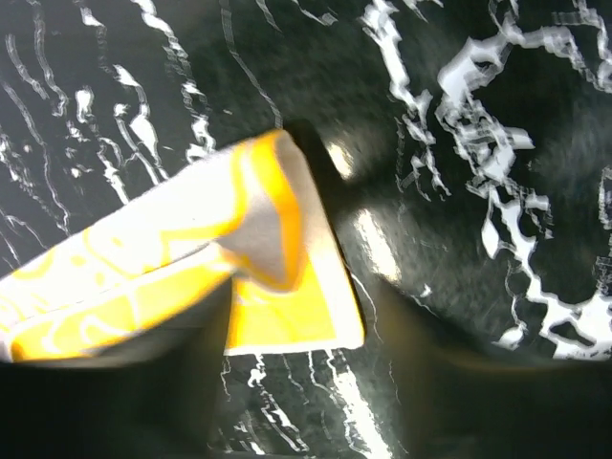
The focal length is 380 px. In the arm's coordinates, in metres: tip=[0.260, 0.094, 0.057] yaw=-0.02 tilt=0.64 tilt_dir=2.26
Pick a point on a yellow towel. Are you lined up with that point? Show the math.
Yellow towel: pixel (241, 214)
Where the gripper would land, going straight down: (347, 239)
Offset right in the image ~ -0.049 m
Offset up in the image ~ 0.012 m
Image right, in the arm's axes = (cos(yaw), sin(yaw)) = (cos(-0.02), sin(-0.02)) = (1.000, -0.020)
Image up, in the arm's axes = (-sin(yaw), cos(yaw)) = (0.020, 1.000)
Move = offset right * image right + offset up * image up = -0.049 * (1.000, -0.020) + 0.012 * (0.020, 1.000) = (-0.049, 0.013) m
Target = tip + move = (0.260, 0.094) + (-0.049, 0.013) = (0.211, 0.107) m
Length of the move = sqrt((-0.049)**2 + 0.013**2) = 0.051 m
Lined up (within 0.02 m)? 0.051 >= 0.02, so no
